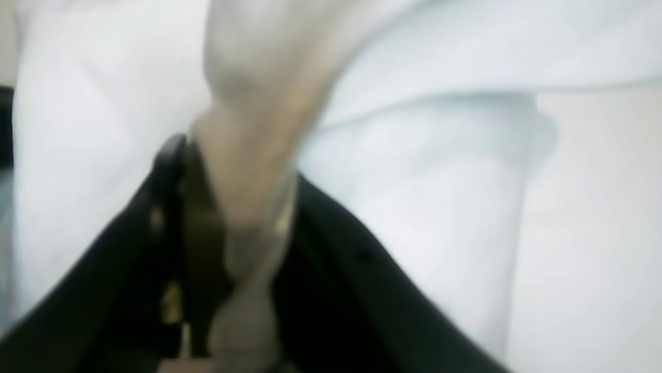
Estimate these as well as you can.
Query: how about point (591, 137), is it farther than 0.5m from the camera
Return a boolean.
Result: false
